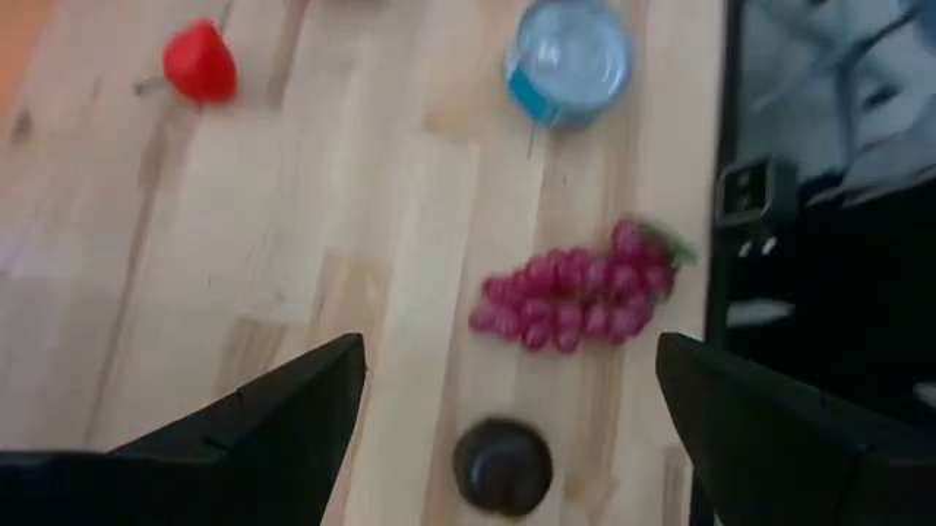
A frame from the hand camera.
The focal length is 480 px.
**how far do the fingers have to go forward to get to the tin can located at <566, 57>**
~24.8 centimetres

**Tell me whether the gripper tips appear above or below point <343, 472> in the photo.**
above

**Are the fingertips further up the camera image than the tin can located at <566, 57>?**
no

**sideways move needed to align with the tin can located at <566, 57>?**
right 5.2 centimetres

